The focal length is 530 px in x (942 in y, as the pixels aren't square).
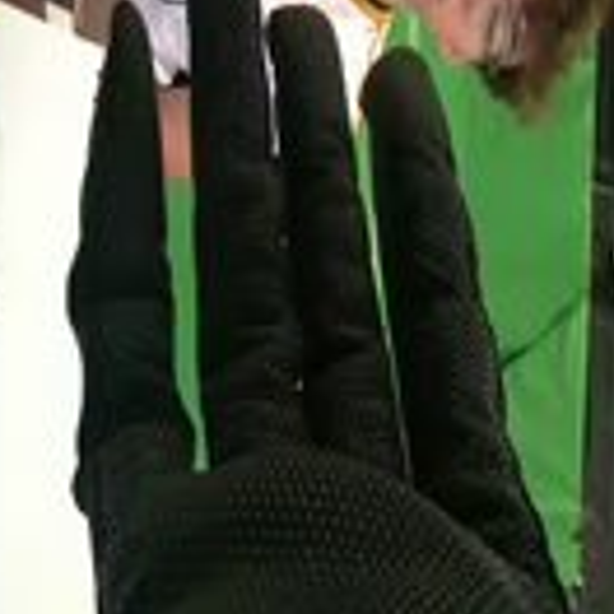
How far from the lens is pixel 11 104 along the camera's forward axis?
26.0 cm

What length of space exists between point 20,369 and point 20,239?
38 millimetres

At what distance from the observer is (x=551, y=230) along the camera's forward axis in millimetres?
1404

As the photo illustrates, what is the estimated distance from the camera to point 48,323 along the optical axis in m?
0.299

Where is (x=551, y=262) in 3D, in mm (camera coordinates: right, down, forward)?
(654, -68, 1403)

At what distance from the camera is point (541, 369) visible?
4.592 ft

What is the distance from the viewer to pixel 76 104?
34.4 centimetres

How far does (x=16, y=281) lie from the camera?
0.864 feet

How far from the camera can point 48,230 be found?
0.987 feet

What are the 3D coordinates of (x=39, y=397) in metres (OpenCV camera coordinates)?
(-0.145, 0.027, 0.286)

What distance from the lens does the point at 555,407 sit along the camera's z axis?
55.26 inches

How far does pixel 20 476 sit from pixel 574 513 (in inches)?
57.27

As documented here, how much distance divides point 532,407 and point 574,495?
176 mm

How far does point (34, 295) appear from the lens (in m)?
0.282

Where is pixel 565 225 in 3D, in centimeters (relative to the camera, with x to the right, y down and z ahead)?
(69.5, -12.5, 140.7)
